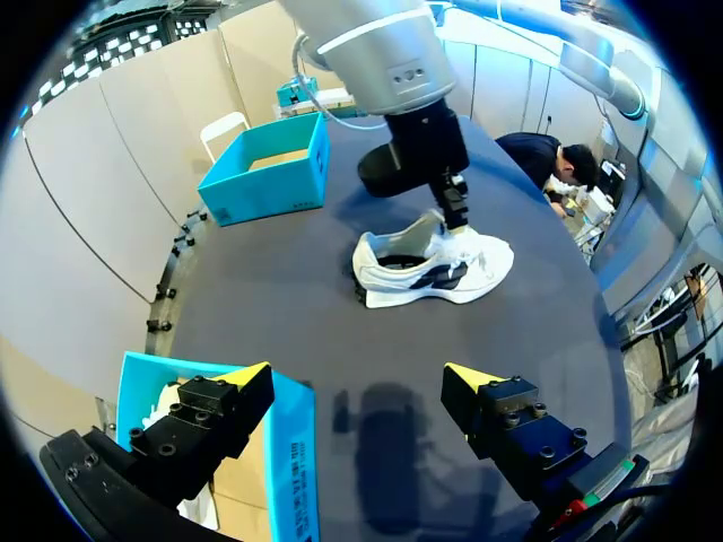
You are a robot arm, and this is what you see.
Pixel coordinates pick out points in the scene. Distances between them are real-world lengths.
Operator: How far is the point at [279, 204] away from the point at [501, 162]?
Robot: 70.5 centimeters
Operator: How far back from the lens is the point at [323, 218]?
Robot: 53.5 centimeters
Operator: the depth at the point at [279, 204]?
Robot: 53.7 centimeters
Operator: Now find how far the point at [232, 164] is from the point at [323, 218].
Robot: 39.8 centimeters
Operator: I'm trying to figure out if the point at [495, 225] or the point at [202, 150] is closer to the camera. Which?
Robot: the point at [495, 225]
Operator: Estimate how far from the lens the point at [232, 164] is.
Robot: 61.8 centimeters
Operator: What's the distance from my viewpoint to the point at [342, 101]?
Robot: 145.9 centimeters
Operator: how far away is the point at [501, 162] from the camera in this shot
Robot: 62.9 centimeters
